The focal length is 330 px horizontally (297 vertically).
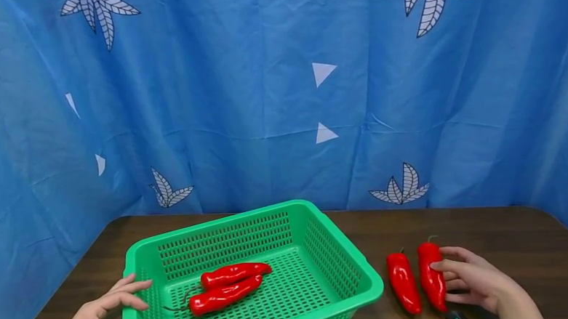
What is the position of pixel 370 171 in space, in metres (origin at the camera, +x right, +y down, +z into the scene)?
(0.186, 0.028, 0.732)

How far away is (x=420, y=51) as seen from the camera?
0.604 metres

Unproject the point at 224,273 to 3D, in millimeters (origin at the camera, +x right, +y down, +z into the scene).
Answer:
(-107, 225, 590)

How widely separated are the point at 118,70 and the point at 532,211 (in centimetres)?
94.3

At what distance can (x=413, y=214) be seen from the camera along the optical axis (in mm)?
816

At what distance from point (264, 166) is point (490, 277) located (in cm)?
44.8

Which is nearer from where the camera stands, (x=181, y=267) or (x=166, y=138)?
(x=181, y=267)

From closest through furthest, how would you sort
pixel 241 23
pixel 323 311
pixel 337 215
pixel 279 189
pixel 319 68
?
pixel 323 311
pixel 241 23
pixel 319 68
pixel 279 189
pixel 337 215

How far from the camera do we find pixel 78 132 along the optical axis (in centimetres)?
56.9

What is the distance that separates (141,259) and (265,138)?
33.8 centimetres

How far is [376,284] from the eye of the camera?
1.555 ft

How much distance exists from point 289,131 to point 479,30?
0.398 metres

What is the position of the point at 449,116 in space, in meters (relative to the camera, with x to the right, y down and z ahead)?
(0.336, -0.097, 0.700)

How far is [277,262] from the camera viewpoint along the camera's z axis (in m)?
0.648

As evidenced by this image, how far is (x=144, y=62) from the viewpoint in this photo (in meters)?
0.643

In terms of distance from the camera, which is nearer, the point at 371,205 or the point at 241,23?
the point at 241,23

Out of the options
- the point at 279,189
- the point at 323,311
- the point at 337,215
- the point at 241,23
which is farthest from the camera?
the point at 337,215

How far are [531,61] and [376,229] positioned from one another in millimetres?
468

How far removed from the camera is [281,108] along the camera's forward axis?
2.217 ft

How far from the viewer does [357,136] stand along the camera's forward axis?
0.723 meters

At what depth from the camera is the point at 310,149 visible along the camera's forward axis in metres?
0.747

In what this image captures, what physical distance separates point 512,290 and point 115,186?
2.416ft

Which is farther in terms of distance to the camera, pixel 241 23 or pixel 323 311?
pixel 241 23
